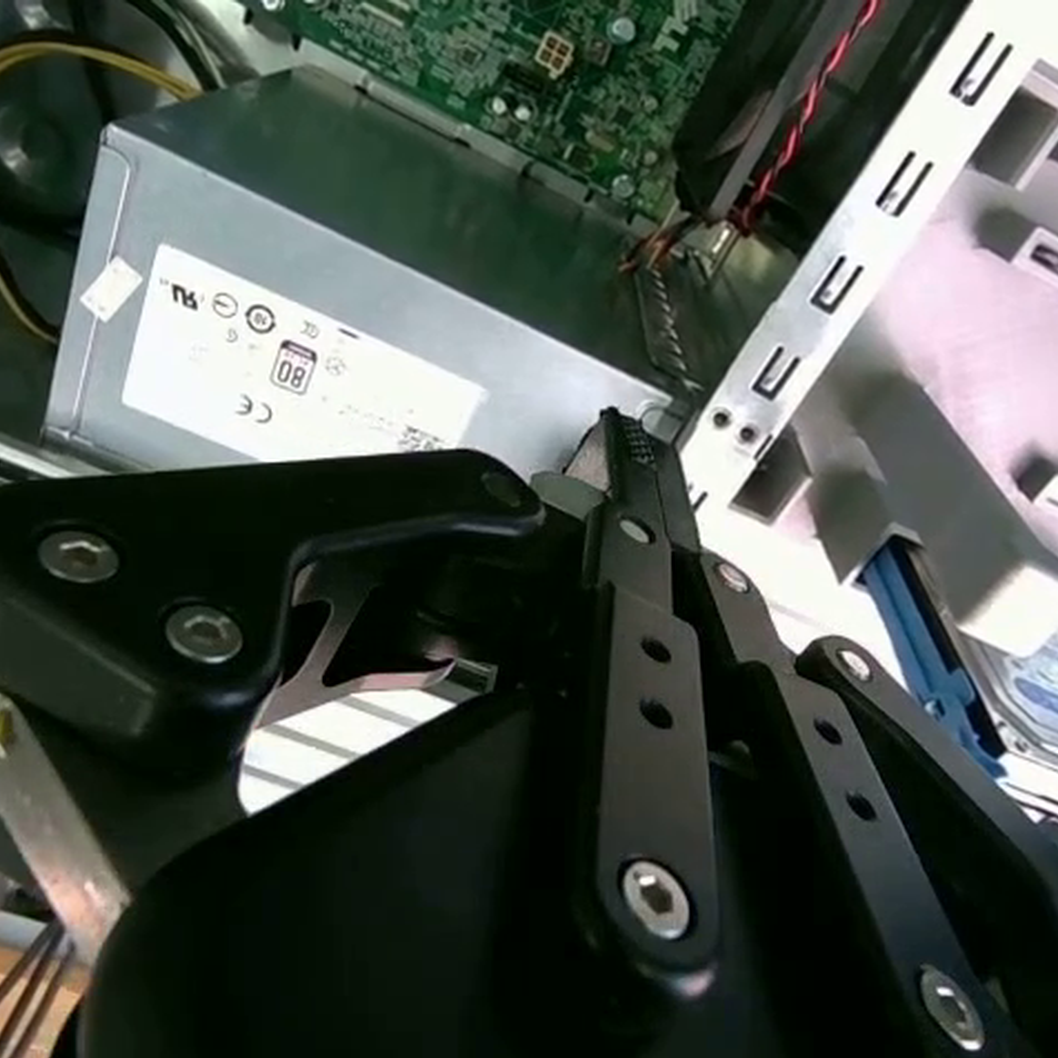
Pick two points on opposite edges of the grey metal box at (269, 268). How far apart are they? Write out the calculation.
Actual size ≈ 14.3 cm
Opposite edges: (79, 265), (616, 274)
Apparent size = √((616 − 79)² + (274 − 265)²) = 537 px
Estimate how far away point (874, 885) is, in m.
0.07
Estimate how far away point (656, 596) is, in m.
0.11
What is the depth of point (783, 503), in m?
0.35
